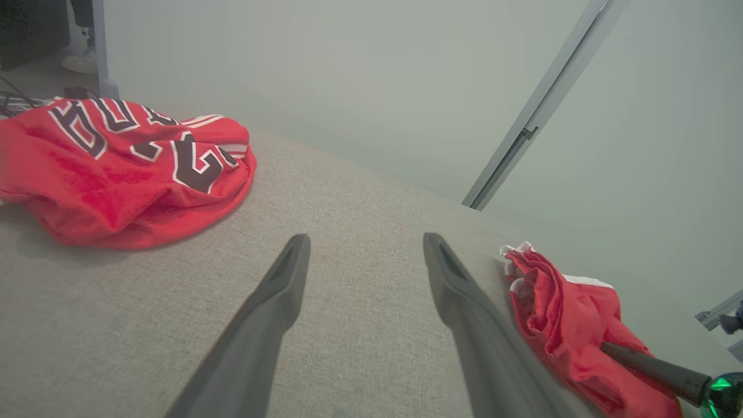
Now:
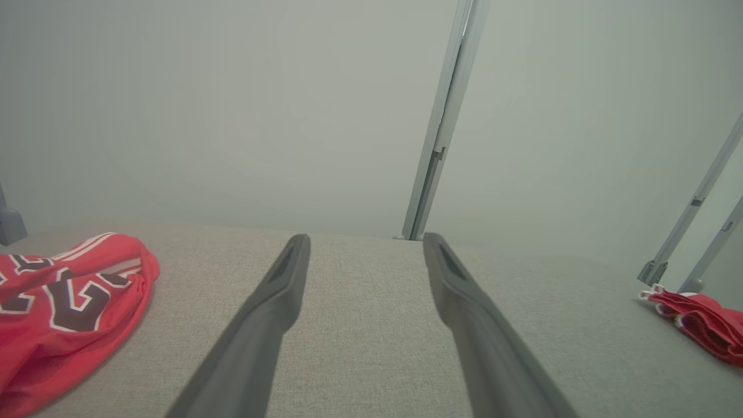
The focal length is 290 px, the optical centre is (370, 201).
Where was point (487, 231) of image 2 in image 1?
[547, 229]
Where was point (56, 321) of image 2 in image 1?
[177, 176]
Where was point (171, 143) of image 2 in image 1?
[268, 54]
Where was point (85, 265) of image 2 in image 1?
[203, 135]
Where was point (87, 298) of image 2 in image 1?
[206, 164]
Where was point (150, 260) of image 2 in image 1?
[251, 152]
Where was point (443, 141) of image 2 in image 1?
[538, 121]
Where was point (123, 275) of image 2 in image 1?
[232, 156]
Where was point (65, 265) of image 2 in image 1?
[188, 129]
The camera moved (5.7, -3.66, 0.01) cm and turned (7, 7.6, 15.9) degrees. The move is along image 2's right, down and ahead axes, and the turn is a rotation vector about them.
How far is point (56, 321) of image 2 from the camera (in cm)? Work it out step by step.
Same point in image 1: (177, 176)
Lens distortion: too large to triangulate
Depth ≈ 19.4 cm
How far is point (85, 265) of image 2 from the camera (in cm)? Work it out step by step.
Same point in image 1: (203, 135)
Lens distortion: too large to triangulate
Depth ≈ 24.1 cm
